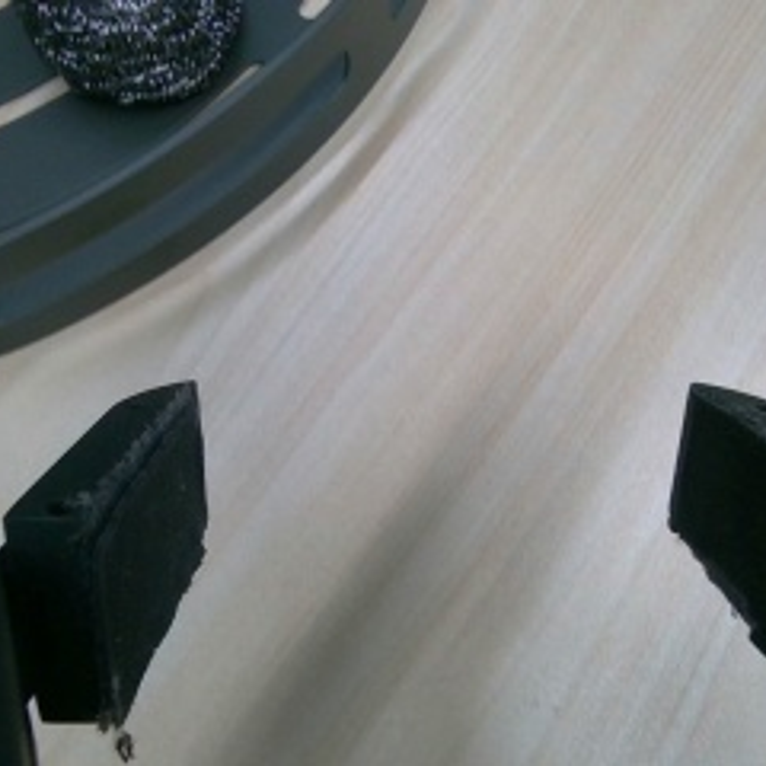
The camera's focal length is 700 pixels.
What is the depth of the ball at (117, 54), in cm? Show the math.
Physical size ≈ 4.9 cm
Edges: (39, 54), (228, 54)
Size in pixels = 228 − 39 = 189 px
Distance from the camera = focal length × physical size ÷ size in pixels = 700 × 4.9 ÷ 189 = 18.1 cm
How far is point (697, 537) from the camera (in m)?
0.10
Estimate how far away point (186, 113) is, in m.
0.20
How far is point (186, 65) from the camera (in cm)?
18.5
